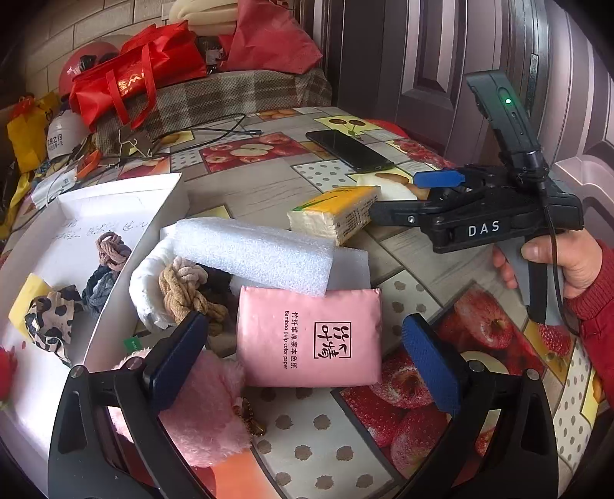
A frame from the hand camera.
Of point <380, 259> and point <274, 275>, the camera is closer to point <274, 275>.
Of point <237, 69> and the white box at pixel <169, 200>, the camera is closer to the white box at pixel <169, 200>.
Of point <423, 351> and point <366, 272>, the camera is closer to point <423, 351>.
